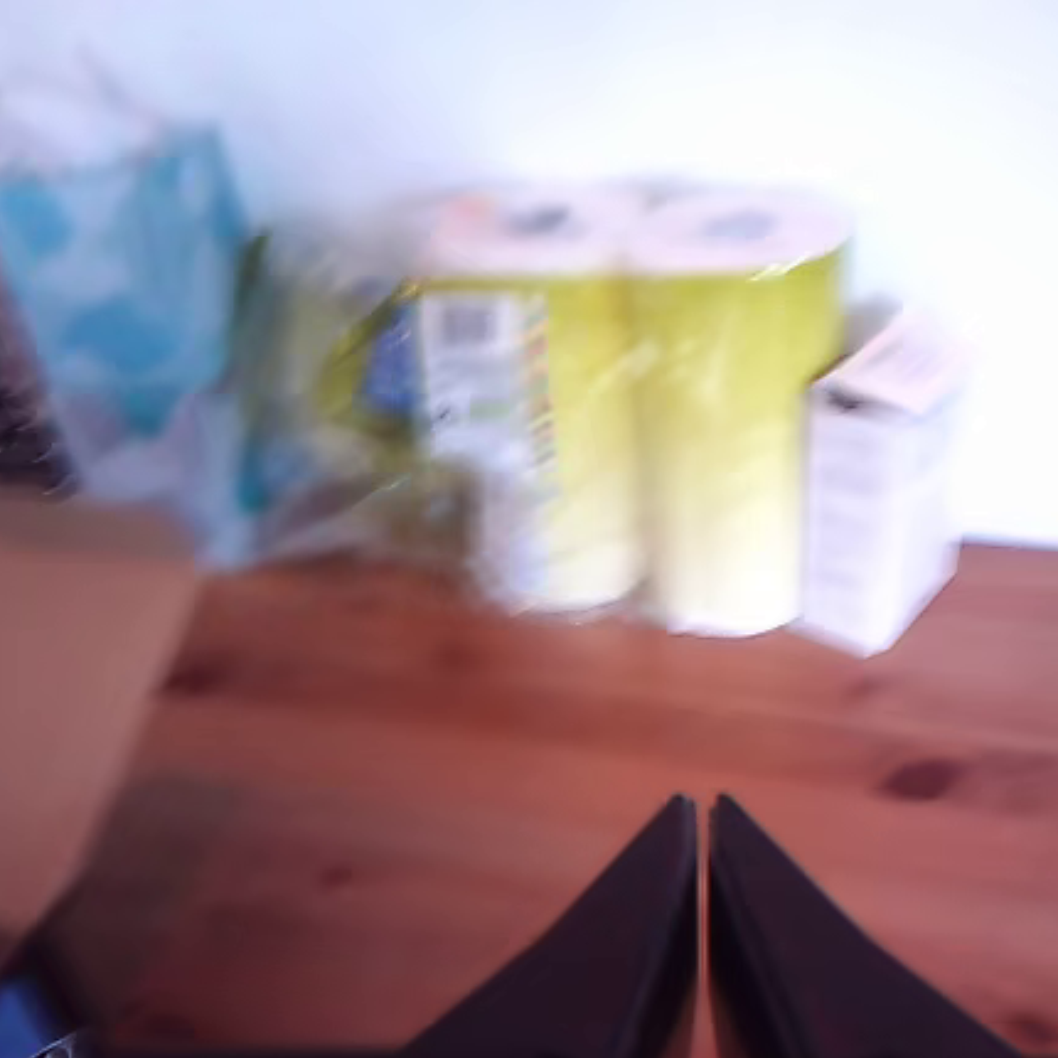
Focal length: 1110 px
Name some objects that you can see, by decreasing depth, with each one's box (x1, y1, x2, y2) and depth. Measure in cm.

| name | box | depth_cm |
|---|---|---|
| clear plastic bag | [236, 226, 475, 573] | 70.5 |
| white carton | [800, 312, 967, 654] | 59.2 |

